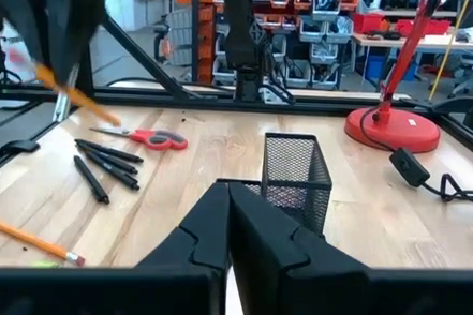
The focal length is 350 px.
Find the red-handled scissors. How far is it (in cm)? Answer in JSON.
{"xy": [160, 140], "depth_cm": 57.7}
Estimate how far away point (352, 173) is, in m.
0.50
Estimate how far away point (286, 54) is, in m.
2.26
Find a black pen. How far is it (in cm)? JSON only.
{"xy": [98, 191], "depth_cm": 44.5}
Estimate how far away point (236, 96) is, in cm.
74.1
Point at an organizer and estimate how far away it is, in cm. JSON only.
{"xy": [300, 163], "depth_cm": 37.6}
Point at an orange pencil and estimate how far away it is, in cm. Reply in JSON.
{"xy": [21, 236], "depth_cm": 37.1}
